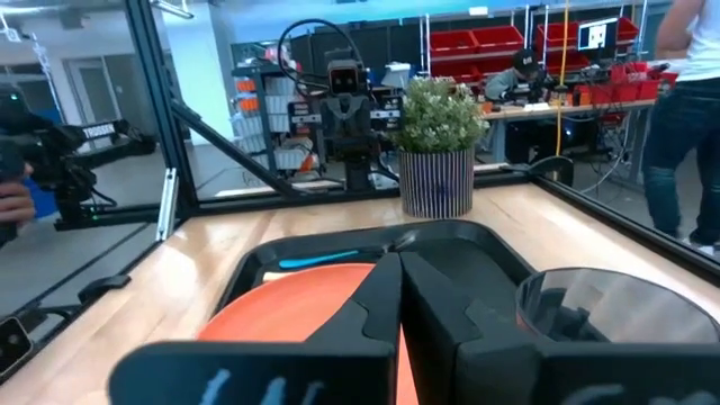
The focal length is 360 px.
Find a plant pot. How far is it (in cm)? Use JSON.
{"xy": [435, 173], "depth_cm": 57.6}
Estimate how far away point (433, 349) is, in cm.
7.0
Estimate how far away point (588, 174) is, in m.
3.170
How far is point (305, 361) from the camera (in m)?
0.034
